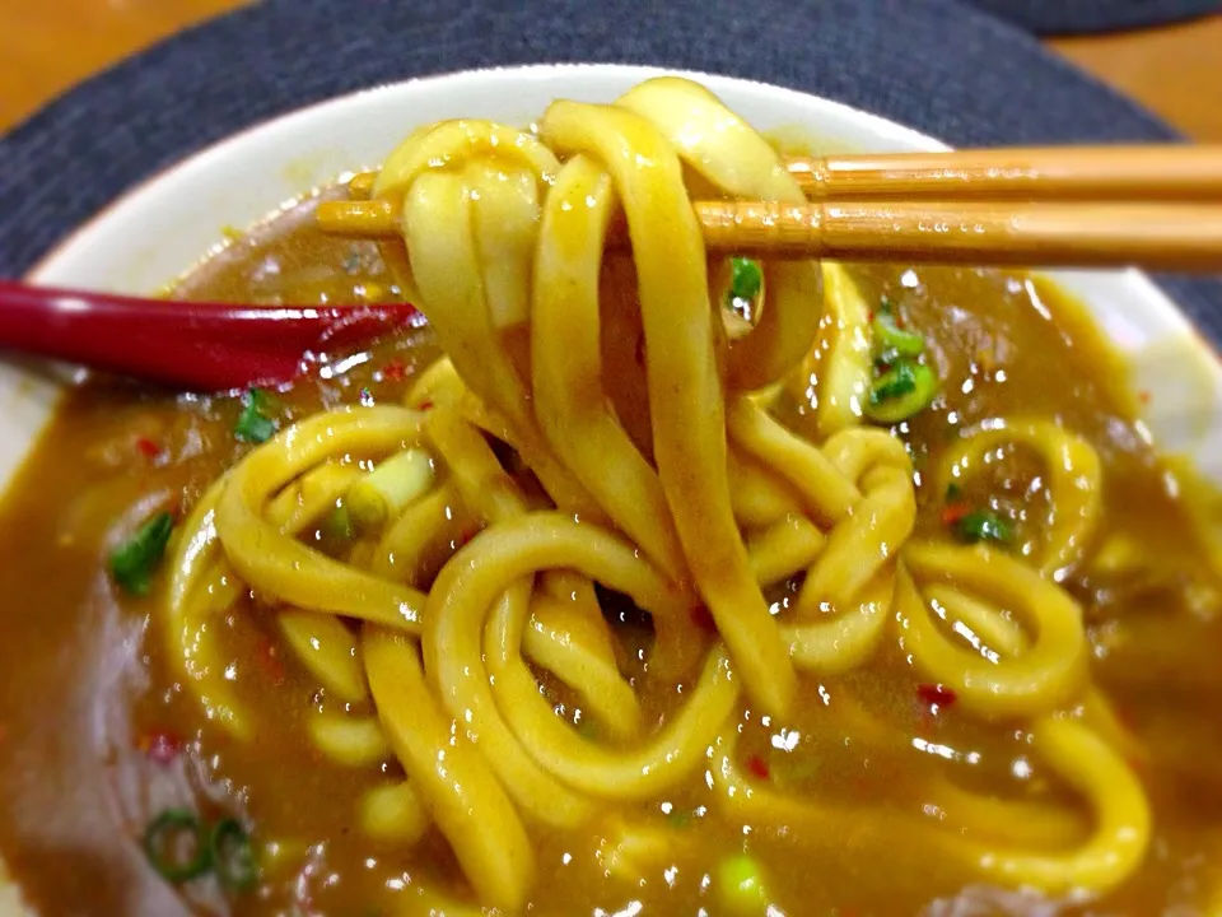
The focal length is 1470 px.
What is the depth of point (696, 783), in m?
0.198
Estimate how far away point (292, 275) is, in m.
0.236
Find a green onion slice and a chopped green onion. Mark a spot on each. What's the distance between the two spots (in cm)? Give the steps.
Green onion slice: pixel (141, 554), depth ≈ 20.7 cm
Chopped green onion: pixel (390, 487), depth ≈ 20.9 cm
Gap across the image ≈ 3.6 cm
Depth gap = 20.9 − 20.7 = 0.2 cm
Total distance = √(gap across the image² + depth gap²) = √(3.6² + 0.2²) = 3.6 cm
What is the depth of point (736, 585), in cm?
19.4
